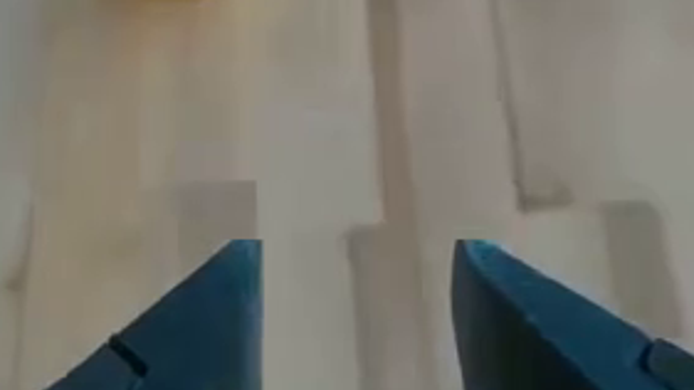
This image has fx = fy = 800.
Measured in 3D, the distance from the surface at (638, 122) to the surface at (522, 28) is fifty millimetres.
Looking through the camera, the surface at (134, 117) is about two hundred ninety-seven millimetres away.
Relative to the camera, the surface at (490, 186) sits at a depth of two hundred sixty-eight millimetres.
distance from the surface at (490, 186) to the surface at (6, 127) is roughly one hundred eighty-five millimetres
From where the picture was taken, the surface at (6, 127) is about three hundred four millimetres away.
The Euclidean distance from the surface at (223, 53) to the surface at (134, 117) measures forty-one millimetres.
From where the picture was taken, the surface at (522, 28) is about two hundred eighty-one millimetres away.
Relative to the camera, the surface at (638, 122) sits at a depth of two hundred sixty-six millimetres.
